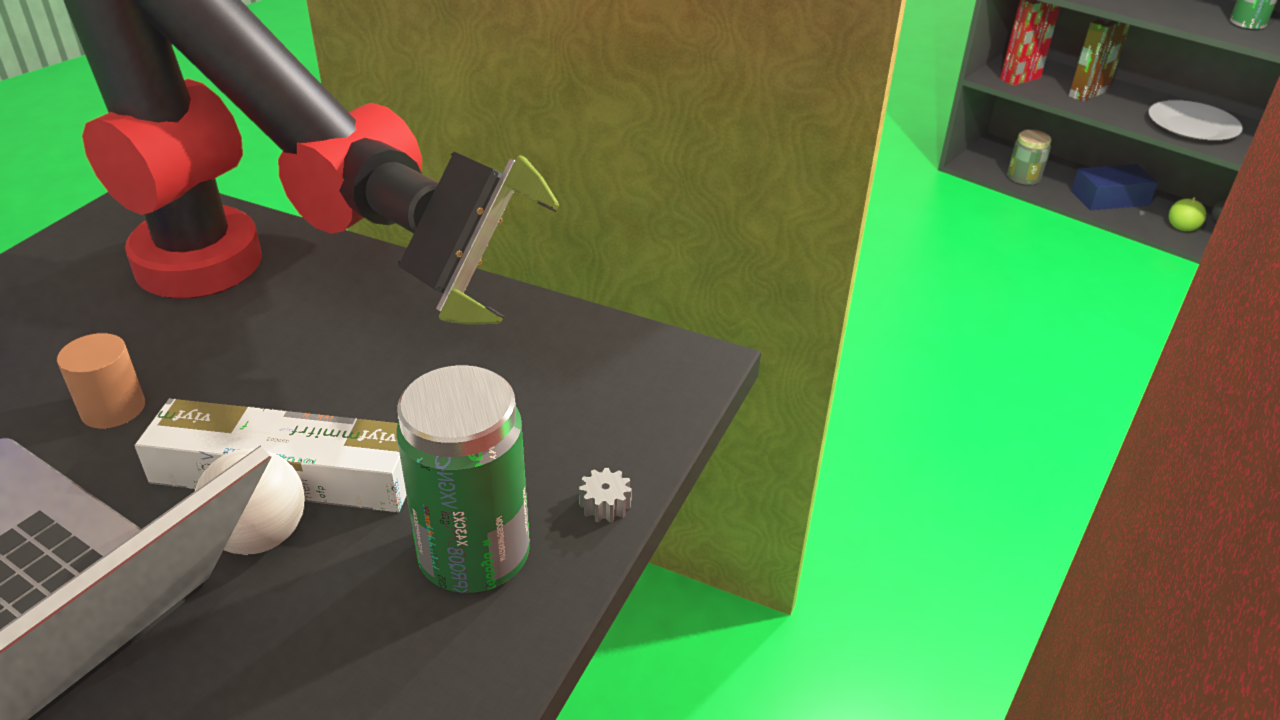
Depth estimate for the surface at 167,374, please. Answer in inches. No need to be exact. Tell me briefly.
Close to 32 inches.
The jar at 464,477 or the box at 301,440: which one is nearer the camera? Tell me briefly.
That would be the jar.
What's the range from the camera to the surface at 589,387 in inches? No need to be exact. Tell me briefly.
The camera is 32 inches from the surface at 589,387.
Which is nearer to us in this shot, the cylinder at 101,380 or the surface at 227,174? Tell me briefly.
the cylinder at 101,380
